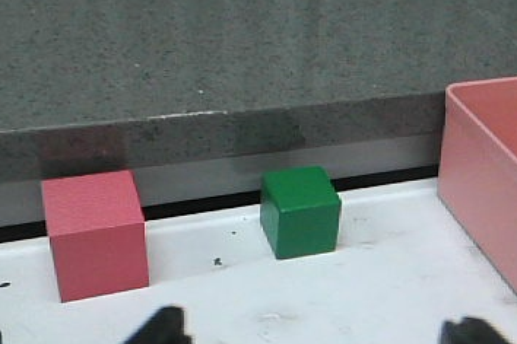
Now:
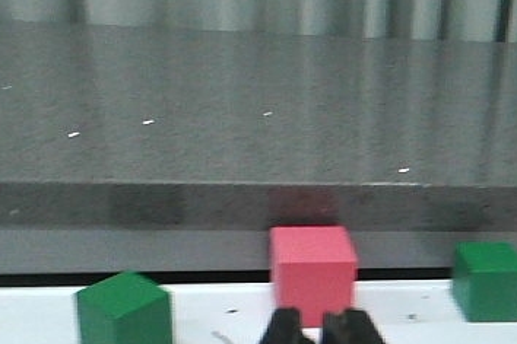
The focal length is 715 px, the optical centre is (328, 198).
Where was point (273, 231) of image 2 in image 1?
[45, 187]
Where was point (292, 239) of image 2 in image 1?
[67, 199]
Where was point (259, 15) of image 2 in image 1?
out of view
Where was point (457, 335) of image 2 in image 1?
[265, 279]
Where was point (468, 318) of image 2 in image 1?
[277, 256]
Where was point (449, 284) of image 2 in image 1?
[259, 214]
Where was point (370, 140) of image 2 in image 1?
[161, 46]
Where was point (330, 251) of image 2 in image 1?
[113, 210]
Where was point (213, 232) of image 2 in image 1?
out of view
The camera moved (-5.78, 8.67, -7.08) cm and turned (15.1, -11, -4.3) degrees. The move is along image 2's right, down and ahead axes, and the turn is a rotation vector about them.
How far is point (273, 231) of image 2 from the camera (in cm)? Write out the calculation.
In image 1: (45, 187)
Lens distortion: small
Without the rotation = (45, 187) rotated by (-15.1, 11, 4.3) degrees = (184, 359)
Parallax in y = 359 - 231 = 128 px
Pixels from centre = 359 - 198 = 161 px
Depth = (focal length · move down - pixels from centre · move ahead) / parallax = (715 · 8.67 - 161 · (-7.08)) / 128 = (6199.05 - (-1139.88)) / 128 = 7338.93 / 128 = 57.3 cm
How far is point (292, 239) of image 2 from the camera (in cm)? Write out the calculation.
In image 1: (67, 199)
Lens distortion: small
Without the rotation = (67, 199) rotated by (-15.1, 11, 4.3) degrees = (203, 373)
Parallax in y = 373 - 239 = 134 px
Pixels from centre = 373 - 198 = 175 px
Depth = (focal length · move down - pixels from centre · move ahead) / parallax = (715 · 8.67 - 175 · (-7.08)) / 134 = (6199.05 - (-1239)) / 134 = 7438.05 / 134 = 55.5 cm
